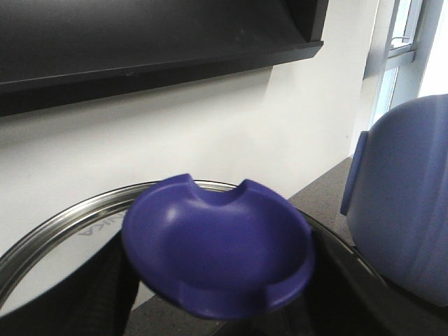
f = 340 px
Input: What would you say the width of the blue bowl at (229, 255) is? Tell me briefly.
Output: About 5.6 centimetres.
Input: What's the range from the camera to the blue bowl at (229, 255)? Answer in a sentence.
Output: It's roughly 10.5 centimetres from the lens.
